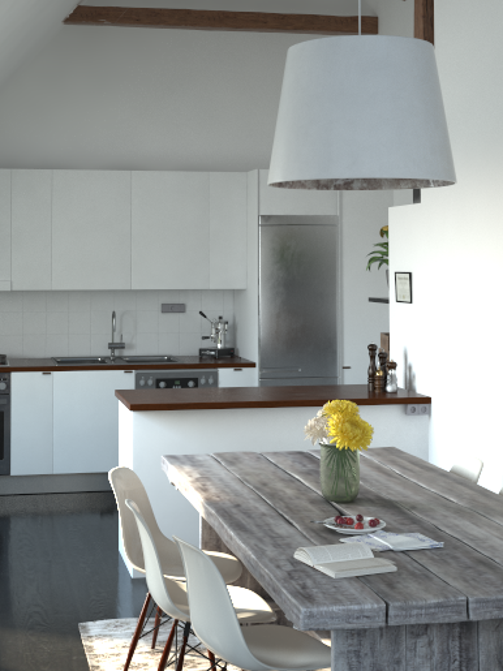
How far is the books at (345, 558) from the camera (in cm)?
336.9
